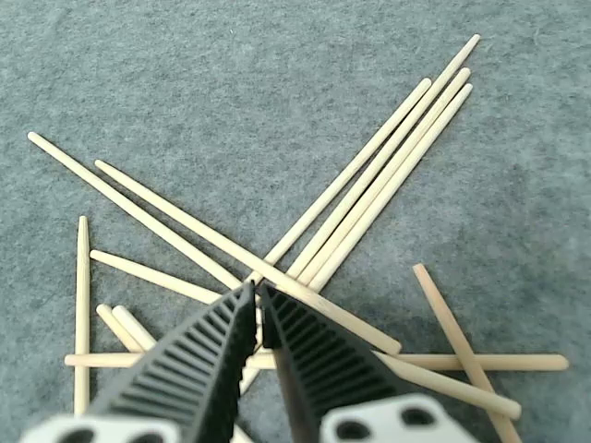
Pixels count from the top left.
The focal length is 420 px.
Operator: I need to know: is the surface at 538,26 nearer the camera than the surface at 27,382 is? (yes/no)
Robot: no
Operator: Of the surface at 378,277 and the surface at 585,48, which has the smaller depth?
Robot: surface at 378,277
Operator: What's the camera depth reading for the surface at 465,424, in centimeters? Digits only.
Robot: 14.6
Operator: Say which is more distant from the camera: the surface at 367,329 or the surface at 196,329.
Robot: surface at 367,329
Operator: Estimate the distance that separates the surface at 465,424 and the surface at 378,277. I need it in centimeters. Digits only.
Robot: 5.9
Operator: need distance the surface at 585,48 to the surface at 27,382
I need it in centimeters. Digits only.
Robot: 29.9
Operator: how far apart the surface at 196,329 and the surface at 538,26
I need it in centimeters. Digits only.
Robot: 23.0
